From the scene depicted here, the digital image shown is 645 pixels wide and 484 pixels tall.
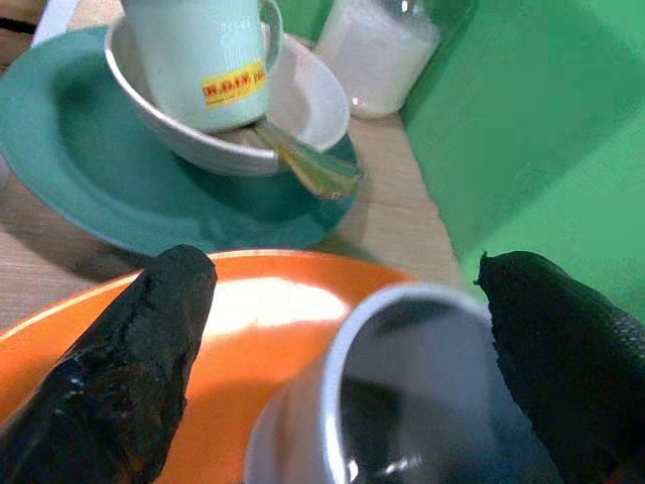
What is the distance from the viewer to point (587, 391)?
0.067 meters

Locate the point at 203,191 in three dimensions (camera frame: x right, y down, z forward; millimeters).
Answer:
(-75, -30, 262)

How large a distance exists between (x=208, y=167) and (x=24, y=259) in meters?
0.103

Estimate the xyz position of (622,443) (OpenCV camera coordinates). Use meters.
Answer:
(0.045, 0.031, 0.061)

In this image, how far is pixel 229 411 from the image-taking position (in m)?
0.153

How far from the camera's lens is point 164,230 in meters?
0.229

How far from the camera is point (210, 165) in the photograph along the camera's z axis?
0.226 meters

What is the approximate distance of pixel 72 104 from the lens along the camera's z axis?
25.2 cm

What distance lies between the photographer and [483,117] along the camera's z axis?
0.307 m

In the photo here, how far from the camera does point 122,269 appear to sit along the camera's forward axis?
0.726 ft

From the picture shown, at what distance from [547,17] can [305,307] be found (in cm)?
24.8

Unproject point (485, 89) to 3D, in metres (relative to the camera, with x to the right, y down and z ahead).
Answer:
(0.125, -0.113, 0.309)

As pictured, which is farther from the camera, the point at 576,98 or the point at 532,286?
the point at 576,98

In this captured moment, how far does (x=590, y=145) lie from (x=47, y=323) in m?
0.274

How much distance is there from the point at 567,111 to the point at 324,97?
0.155 metres

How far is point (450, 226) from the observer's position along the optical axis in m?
0.327

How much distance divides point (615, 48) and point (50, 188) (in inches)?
12.26

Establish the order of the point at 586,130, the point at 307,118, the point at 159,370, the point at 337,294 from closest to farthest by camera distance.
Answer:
the point at 159,370
the point at 337,294
the point at 586,130
the point at 307,118

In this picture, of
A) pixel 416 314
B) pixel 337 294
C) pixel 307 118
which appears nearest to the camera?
pixel 416 314

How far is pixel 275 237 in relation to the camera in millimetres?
242

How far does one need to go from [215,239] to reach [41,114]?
0.400ft

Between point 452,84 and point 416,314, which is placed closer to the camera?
point 416,314

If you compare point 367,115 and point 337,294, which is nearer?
point 337,294
